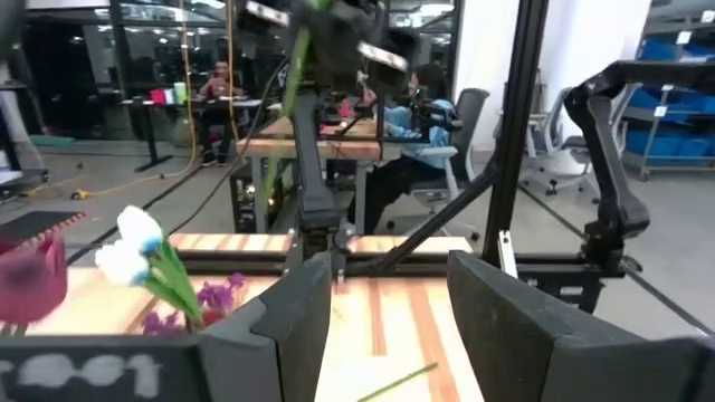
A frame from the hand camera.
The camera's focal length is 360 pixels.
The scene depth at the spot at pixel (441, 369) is fifty-two centimetres.
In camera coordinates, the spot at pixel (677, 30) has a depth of four hundred five centimetres.
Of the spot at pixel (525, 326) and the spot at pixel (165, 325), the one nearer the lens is the spot at pixel (525, 326).
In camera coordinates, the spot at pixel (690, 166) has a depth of four hundred forty-five centimetres.
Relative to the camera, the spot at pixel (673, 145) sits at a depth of four hundred twenty centimetres.
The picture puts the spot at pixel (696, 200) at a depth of three hundred eighty-two centimetres.
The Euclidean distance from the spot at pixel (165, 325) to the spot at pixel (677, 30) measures five hundred sixty-five centimetres.
